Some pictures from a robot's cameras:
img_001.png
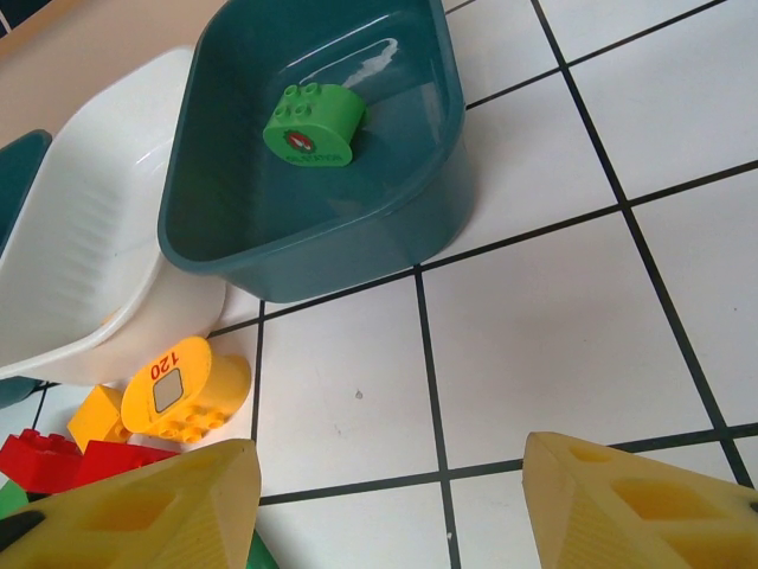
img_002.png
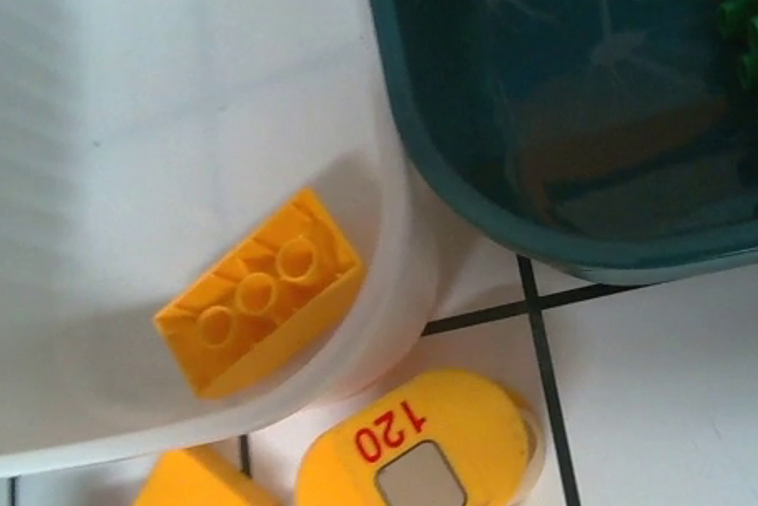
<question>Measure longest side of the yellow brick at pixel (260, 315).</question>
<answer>roughly 6.3 centimeters</answer>
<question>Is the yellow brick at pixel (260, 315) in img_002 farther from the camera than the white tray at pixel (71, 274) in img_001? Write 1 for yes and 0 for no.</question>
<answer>0</answer>
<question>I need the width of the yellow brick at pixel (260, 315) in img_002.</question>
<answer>roughly 3.8 centimeters</answer>
